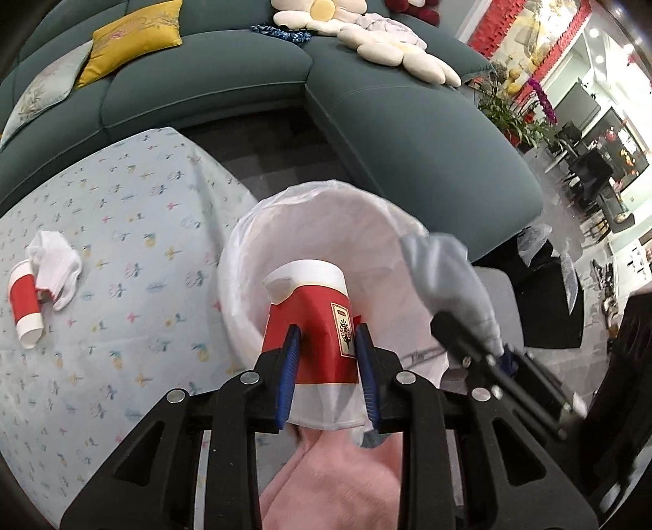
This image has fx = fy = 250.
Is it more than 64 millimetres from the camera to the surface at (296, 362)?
yes
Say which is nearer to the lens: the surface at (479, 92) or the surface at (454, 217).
surface at (454, 217)
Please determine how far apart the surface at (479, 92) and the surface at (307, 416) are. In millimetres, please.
1870
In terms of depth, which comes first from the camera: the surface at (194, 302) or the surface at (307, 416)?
surface at (307, 416)
